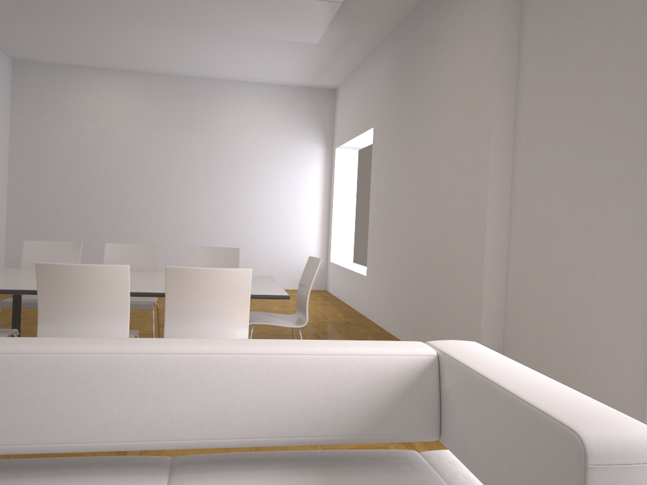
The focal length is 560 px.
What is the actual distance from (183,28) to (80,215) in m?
4.08

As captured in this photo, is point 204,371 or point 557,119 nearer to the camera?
point 204,371

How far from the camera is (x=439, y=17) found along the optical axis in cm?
519

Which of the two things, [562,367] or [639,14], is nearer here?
[639,14]

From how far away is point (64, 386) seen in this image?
4.65ft

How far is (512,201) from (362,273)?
3.75 meters

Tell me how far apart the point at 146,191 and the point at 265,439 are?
8.26 metres

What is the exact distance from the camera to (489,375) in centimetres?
138

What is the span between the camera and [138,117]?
913cm

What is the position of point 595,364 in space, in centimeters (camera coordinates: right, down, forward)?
(153, 76, 316)

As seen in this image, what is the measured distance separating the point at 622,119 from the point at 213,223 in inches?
286

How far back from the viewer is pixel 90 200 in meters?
9.03

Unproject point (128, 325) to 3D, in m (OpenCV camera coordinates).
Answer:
(-1.08, 0.53, 3.11)

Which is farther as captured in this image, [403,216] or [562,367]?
[403,216]

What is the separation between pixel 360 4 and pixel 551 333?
3948mm

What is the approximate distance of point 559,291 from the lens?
352 cm

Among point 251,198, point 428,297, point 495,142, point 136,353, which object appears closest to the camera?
point 136,353

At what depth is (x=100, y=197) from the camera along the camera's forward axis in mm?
9062

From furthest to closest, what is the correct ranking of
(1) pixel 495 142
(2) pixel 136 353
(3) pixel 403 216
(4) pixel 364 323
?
(4) pixel 364 323, (3) pixel 403 216, (1) pixel 495 142, (2) pixel 136 353

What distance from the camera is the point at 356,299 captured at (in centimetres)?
773

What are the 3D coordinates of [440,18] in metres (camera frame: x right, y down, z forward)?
(1.08, -1.96, 5.16)

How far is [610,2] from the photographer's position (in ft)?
10.4

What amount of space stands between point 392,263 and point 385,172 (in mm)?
1123
